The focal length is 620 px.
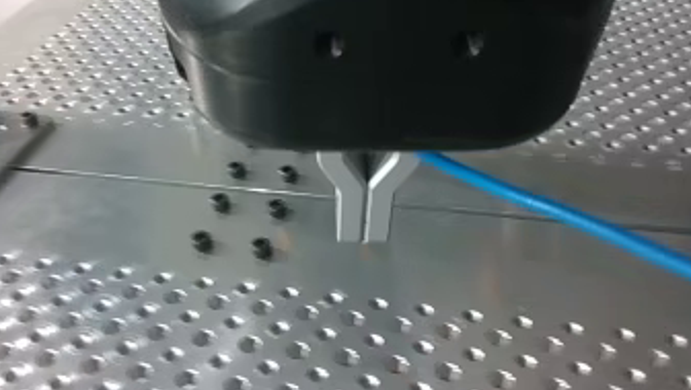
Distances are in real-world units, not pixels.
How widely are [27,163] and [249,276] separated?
16.6 cm

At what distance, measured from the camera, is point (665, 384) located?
9.54 inches

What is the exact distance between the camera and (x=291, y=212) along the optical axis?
322 mm

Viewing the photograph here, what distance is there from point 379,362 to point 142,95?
10.33 inches

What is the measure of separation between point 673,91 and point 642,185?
0.112 m

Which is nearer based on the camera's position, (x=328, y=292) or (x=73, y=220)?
(x=328, y=292)

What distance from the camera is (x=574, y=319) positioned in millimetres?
267

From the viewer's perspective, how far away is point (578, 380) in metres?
0.244

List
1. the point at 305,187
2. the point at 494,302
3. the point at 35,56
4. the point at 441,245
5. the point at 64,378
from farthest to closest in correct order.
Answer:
the point at 35,56, the point at 305,187, the point at 441,245, the point at 494,302, the point at 64,378

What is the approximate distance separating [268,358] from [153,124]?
0.199m

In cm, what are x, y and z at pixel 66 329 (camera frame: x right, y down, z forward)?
(-11.9, 5.7, 26.2)

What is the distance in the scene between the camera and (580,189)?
335 mm

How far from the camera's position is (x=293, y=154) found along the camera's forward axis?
362 millimetres

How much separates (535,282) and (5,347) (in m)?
0.230

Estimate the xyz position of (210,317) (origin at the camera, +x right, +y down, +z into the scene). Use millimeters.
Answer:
(-58, 53, 268)

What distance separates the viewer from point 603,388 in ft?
0.791

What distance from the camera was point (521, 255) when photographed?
0.974 ft

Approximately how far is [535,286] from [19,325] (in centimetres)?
22.6

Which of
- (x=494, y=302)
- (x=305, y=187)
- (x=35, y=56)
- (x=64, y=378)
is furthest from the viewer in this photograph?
(x=35, y=56)

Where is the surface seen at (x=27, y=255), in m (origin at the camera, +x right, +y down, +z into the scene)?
(-0.154, 0.029, 0.297)

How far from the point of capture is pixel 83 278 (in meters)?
0.286

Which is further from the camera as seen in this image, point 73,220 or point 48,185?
point 48,185

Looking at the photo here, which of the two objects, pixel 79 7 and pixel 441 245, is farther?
pixel 79 7
